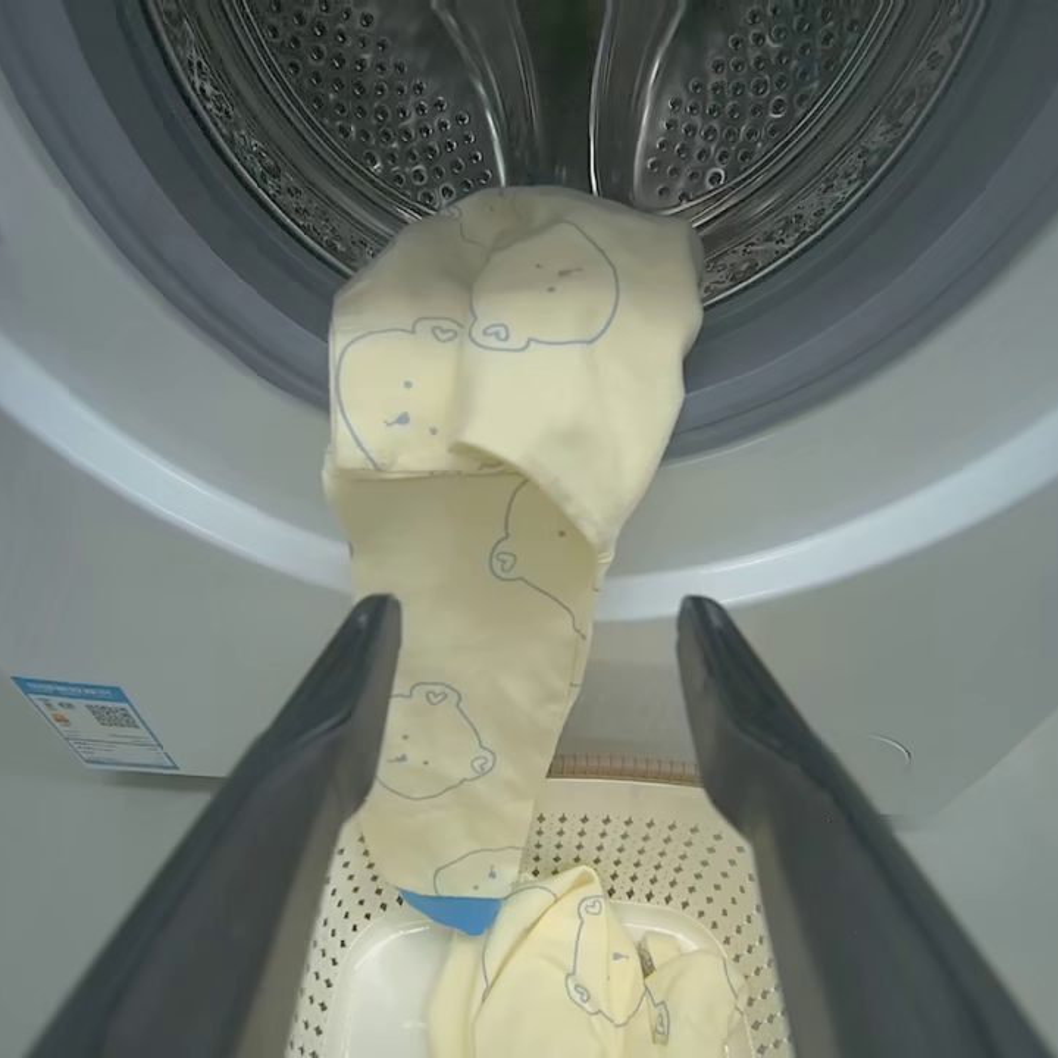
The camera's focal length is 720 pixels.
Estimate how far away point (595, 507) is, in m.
0.258
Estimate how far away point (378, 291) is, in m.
0.266
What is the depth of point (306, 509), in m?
0.307
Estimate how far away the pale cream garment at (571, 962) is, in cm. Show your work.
Physical size: about 15.7 cm
Opposite edges: (445, 962), (722, 962)
Apparent size = 722 - 445 = 277 px
Depth = focal length * physical size / apparent size = 720 * 15.7 / 277 = 40.8 cm
